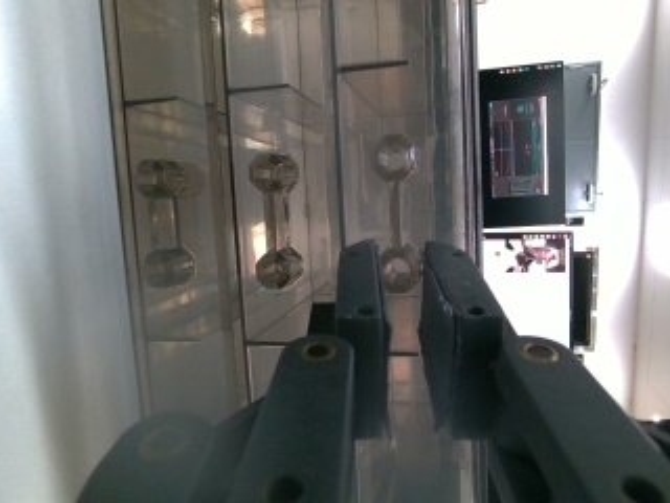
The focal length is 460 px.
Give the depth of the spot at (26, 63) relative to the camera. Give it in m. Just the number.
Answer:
0.11
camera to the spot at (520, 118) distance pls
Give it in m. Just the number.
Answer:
2.28
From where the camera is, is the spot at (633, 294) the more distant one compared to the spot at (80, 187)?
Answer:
yes
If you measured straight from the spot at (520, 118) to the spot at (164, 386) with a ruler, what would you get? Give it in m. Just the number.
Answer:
2.48
